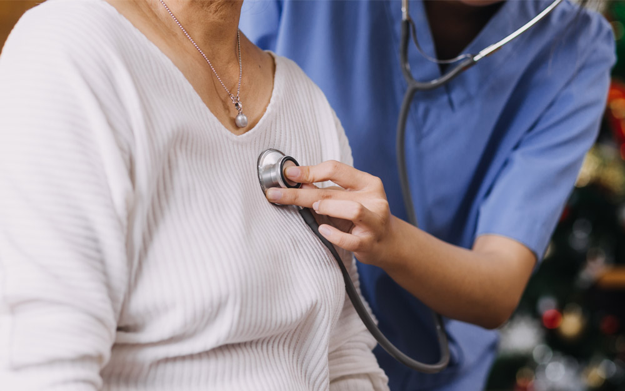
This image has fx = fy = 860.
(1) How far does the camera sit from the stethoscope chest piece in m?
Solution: 0.692 m
